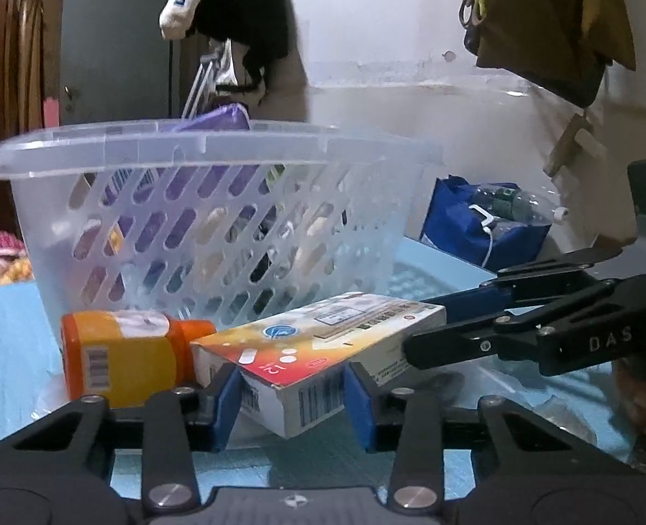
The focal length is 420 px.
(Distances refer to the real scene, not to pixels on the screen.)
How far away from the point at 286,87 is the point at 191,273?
132.8cm

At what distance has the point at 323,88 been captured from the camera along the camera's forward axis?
1.239m

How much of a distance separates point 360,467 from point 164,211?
0.155 m

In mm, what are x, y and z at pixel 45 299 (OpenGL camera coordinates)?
(-157, -20, -196)

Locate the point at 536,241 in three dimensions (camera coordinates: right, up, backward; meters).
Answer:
(0.409, 0.042, -0.719)

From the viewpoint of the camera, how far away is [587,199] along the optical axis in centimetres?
66.6

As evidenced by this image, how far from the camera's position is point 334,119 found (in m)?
1.228

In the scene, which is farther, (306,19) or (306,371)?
(306,19)

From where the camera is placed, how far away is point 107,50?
2.071m

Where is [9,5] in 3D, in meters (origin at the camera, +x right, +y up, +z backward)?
(-1.631, 1.414, -1.403)

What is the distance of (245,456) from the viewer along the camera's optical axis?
17.0 centimetres

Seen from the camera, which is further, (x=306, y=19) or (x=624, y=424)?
(x=306, y=19)

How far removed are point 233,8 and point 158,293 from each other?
4.107ft

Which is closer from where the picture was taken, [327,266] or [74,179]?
[74,179]

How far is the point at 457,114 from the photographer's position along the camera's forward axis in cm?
88.0

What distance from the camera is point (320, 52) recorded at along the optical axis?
3.984 ft

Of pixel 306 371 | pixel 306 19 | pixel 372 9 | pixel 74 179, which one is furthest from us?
pixel 306 19

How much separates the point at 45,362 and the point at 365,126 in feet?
3.492

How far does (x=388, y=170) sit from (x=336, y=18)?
1.125 m

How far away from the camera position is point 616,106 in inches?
22.97

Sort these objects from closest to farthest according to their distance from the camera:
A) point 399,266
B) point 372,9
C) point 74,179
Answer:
point 74,179 < point 399,266 < point 372,9

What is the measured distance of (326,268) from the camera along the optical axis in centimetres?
25.9

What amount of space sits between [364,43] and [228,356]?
1.129 metres
